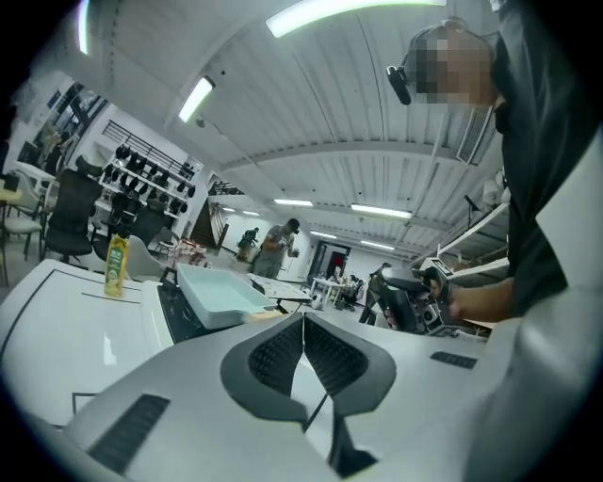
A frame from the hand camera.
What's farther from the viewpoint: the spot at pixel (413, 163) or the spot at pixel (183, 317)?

the spot at pixel (413, 163)

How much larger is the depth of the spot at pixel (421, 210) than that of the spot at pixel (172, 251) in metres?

0.61 m

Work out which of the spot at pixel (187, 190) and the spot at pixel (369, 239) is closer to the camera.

the spot at pixel (187, 190)

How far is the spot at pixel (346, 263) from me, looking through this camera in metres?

4.71 m

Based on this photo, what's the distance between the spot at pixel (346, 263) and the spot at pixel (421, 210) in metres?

2.84 m

